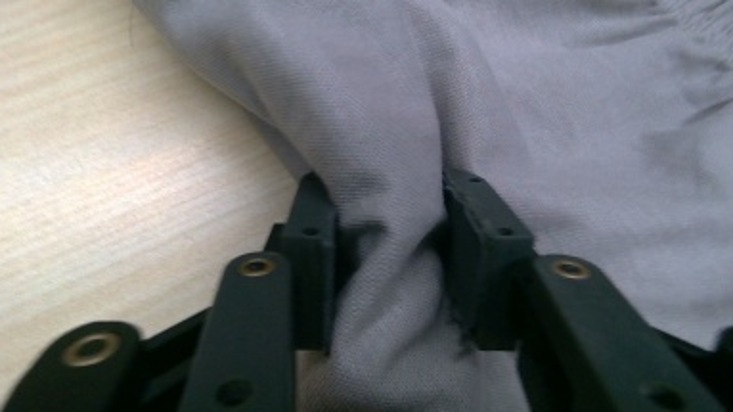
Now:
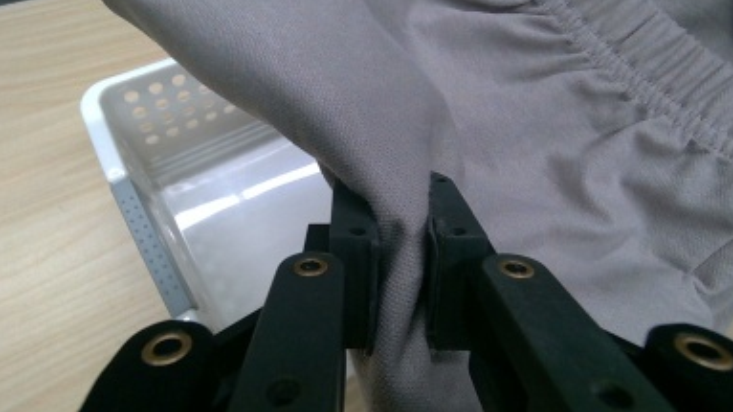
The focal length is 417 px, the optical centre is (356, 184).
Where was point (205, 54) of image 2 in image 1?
moved
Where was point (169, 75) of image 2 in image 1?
out of view
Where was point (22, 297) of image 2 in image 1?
out of view
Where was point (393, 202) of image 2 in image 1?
moved
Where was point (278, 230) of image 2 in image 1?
out of view
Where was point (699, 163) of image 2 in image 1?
out of view
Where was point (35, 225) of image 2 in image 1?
out of view
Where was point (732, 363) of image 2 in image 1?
on the gripper
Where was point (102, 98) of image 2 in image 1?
out of view
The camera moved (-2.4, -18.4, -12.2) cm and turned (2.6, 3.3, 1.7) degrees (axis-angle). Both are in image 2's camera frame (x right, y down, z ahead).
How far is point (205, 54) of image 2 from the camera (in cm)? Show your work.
Match in image 1: it moved, so can't triangulate
Depth ≈ 9.3 cm
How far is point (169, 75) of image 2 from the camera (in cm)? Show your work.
Match in image 1: out of view, so can't triangulate
Depth ≈ 25.6 cm
